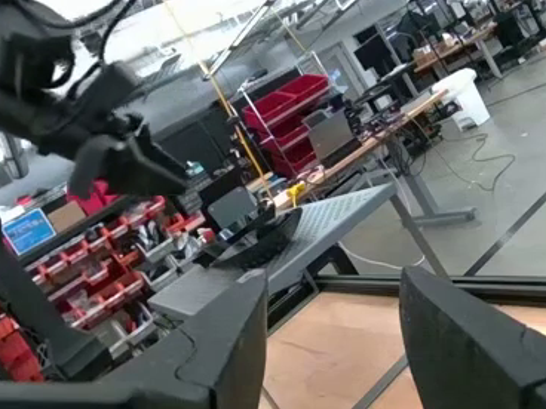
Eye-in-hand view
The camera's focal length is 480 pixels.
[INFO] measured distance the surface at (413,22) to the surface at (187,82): 2.38 meters.
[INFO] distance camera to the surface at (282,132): 4.78 meters.
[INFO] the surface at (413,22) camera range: 4.89 meters.
